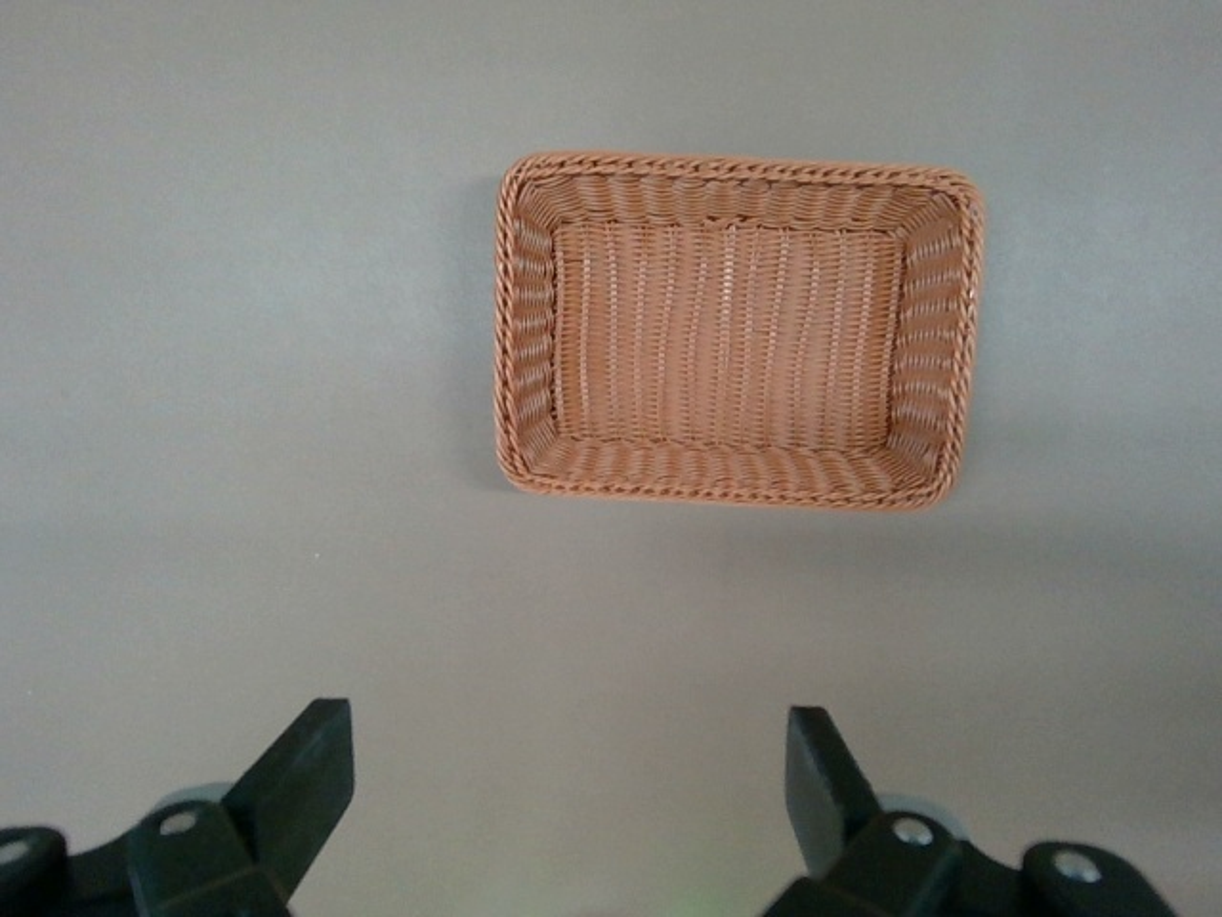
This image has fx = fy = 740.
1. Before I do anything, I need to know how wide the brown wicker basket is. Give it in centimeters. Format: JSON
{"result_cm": 24.4}
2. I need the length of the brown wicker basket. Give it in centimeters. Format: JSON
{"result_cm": 34.3}
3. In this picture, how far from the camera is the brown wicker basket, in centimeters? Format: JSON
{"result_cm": 59.0}
